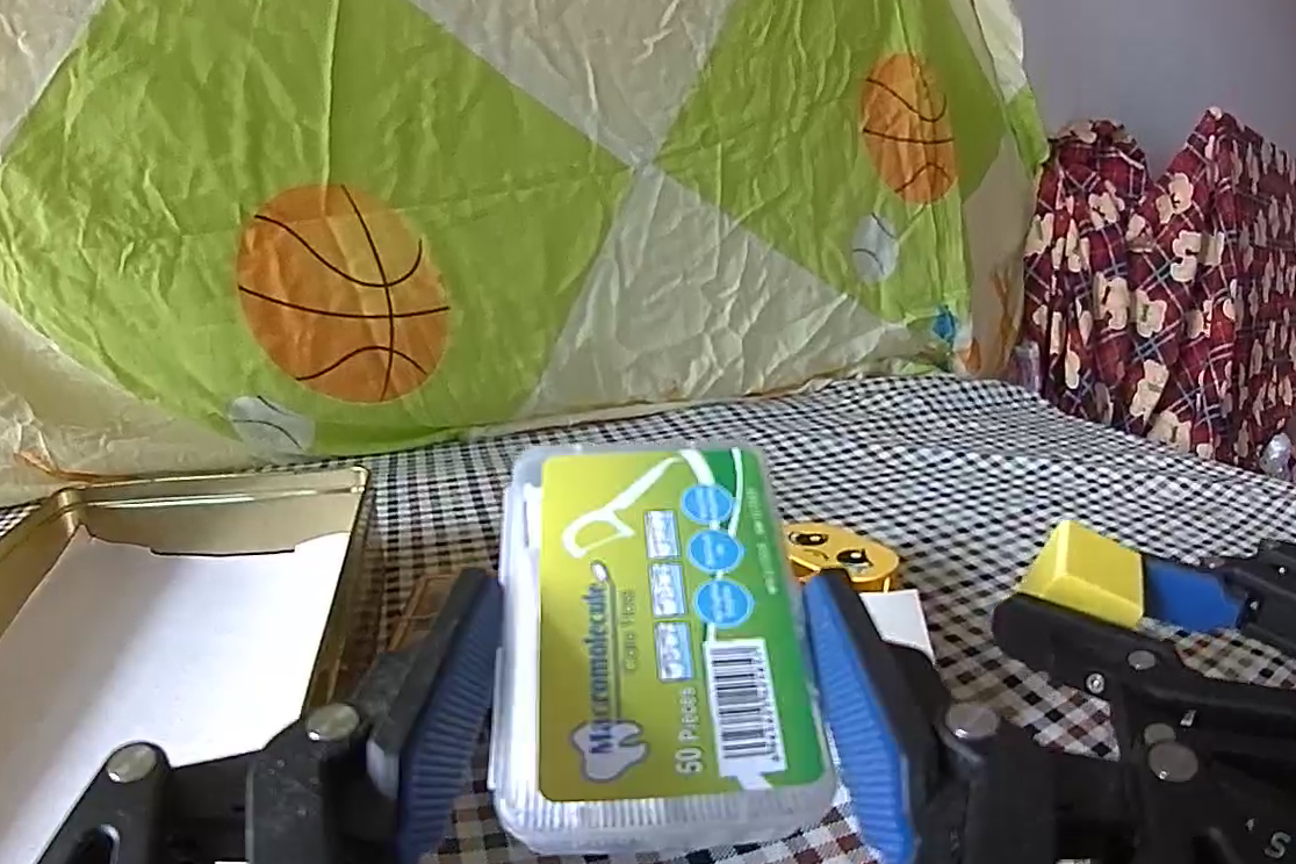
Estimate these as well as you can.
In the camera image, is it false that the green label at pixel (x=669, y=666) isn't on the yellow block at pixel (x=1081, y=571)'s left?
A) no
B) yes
B) yes

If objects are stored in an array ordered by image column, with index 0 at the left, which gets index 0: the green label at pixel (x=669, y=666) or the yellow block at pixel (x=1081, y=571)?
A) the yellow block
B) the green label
B) the green label

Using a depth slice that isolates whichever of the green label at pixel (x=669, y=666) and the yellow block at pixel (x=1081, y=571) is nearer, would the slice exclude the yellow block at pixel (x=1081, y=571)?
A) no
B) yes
B) yes

